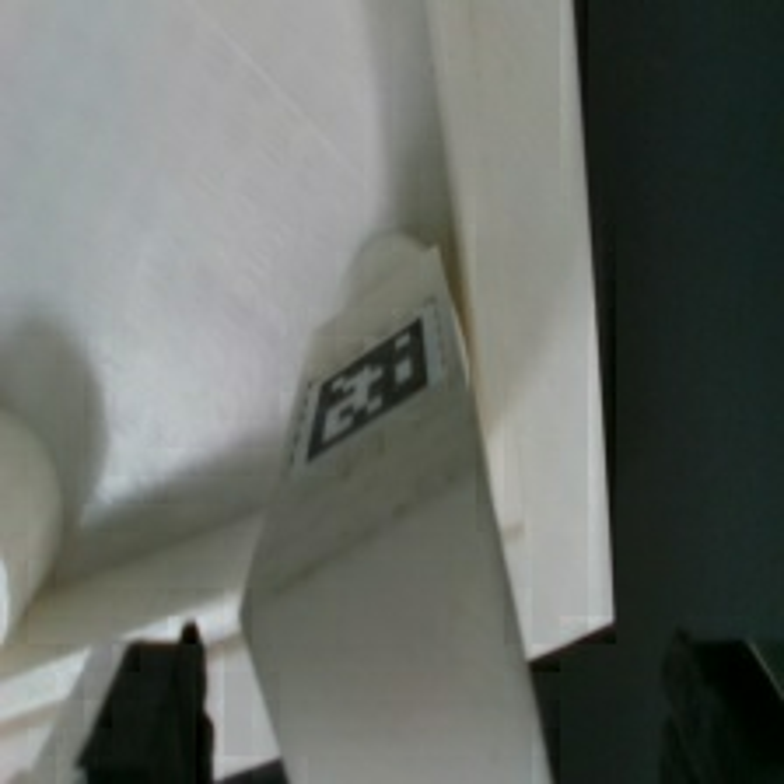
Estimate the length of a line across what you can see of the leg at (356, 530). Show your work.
Real span ≈ 3.0 cm
Edges: (257, 550), (487, 504)
Apparent span = √((487 − 257)² + (550 − 504)²) = 235 px
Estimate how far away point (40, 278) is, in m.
0.143
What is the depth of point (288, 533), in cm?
7.2
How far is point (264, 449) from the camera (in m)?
0.153
